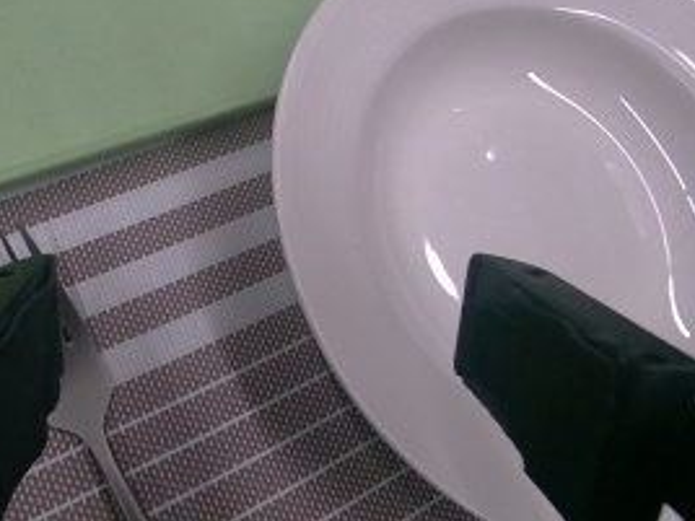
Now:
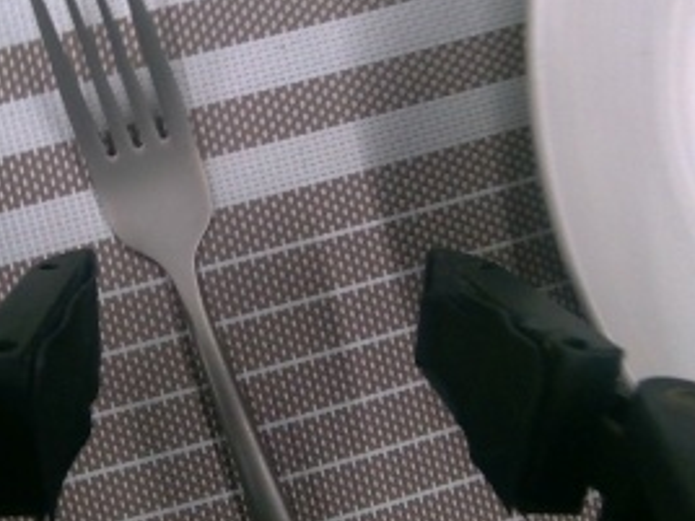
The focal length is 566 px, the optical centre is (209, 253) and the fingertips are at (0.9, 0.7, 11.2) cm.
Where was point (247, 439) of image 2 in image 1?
out of view
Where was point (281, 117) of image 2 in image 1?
[150, 314]
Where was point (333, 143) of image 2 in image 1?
[189, 326]
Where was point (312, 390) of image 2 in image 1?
[208, 511]
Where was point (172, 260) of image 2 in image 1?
[86, 430]
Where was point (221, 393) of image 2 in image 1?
out of view
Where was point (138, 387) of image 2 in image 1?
out of view
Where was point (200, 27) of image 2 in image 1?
[85, 262]
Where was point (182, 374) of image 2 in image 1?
[106, 520]
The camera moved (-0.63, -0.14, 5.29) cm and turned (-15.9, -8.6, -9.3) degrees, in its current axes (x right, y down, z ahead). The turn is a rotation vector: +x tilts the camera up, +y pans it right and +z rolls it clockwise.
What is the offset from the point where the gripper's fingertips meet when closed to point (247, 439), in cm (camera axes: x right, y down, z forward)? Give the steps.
Match in image 1: out of view, so can't triangulate
Depth by eye: about 12.8 cm
Right of the camera = (x - centre x) * depth / focal length = (247 - 209) * 12.8 / 566 = 0.9 cm
Down from the camera = (y - centre y) * depth / focal length = (439 - 253) * 12.8 / 566 = 4.2 cm
From the fingertips = (right, down, depth) - fingertips = (0.9, 4.2, 12.8) - (0.9, 0.7, 11.2) = (0.0, 3.5, 1.6) cm
If I closed now, would that point be between the fingertips? no
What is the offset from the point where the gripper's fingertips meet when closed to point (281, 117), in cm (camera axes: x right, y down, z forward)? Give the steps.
Match in image 1: (150, 314)
Lens distortion: small
Without the rotation = (150, 314) rotated by (15.9, 8.6, 9.3) degrees = (239, 153)
Disparity in x = 239 - 281 = -42 px
Pixels from centre = 239 - 209 = 30 px
Depth = (focal length * move right - pixels from centre * move ahead) / disparity = (566 * (-0.63) - 30 * 5.29) / (-42) = (-356.58 - 158.7) / (-42) = -515.28 / (-42) = 12.3 cm
Right of the camera = (x - centre x) * depth / focal length = (281 - 209) * 12.3 / 566 = 1.6 cm
Down from the camera = (y - centre y) * depth / focal length = (117 - 253) * 12.3 / 566 = -3.0 cm
From the fingertips = (right, down, depth) - fingertips = (1.6, -3.0, 12.3) - (0.9, 0.7, 11.2) = (0.7, -3.7, 1.1) cm
If I closed now, would that point be between the fingertips? no
